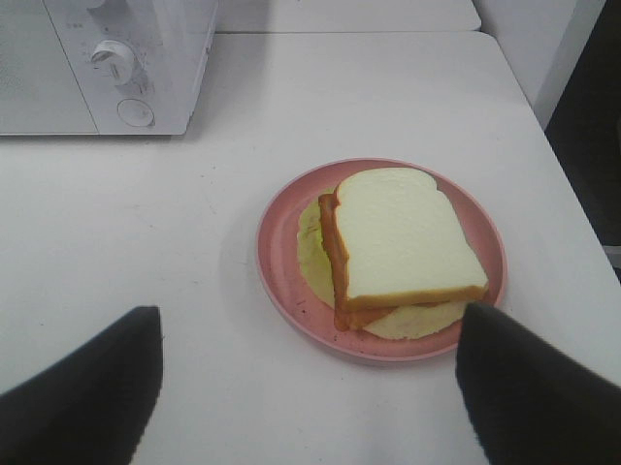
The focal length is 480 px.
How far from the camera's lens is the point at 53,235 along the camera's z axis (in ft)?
1.487

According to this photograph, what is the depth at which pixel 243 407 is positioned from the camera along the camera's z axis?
0.348 meters

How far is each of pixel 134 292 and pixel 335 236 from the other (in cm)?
17.7

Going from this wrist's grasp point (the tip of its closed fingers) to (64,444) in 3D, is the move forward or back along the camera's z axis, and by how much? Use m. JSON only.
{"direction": "back", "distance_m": 0.047}

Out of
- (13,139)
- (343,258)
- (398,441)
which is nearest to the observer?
(398,441)

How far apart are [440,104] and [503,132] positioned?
82 millimetres

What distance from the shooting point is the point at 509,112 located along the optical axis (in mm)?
578

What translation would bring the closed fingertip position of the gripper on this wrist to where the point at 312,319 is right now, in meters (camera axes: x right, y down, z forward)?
(0.002, 0.054, 0.268)

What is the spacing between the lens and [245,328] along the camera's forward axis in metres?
0.388

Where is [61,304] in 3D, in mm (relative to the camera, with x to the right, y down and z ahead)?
(-206, 76, 405)

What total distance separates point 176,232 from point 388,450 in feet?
0.853

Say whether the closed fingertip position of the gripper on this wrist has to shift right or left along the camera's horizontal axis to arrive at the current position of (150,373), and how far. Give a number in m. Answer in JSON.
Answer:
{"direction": "left", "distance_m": 0.036}

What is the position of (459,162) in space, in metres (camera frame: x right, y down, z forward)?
(0.159, -0.055, 0.520)

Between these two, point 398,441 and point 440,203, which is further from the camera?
point 440,203

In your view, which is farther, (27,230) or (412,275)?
(27,230)

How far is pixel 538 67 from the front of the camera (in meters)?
0.573

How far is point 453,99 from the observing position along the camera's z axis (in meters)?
0.595

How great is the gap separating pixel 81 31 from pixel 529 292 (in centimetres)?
45.0

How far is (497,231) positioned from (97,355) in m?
0.387

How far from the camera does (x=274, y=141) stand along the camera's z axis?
541 mm

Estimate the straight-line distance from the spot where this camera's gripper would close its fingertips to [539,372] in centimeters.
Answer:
5.3

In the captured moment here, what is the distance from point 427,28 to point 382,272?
479 millimetres

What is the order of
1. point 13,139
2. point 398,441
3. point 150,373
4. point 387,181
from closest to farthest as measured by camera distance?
point 150,373
point 398,441
point 387,181
point 13,139

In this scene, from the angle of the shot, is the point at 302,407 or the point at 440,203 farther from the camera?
the point at 440,203

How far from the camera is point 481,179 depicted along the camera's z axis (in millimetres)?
502

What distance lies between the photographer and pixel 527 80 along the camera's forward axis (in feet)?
1.972

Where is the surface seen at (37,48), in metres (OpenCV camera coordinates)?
(-0.250, -0.151, 0.448)
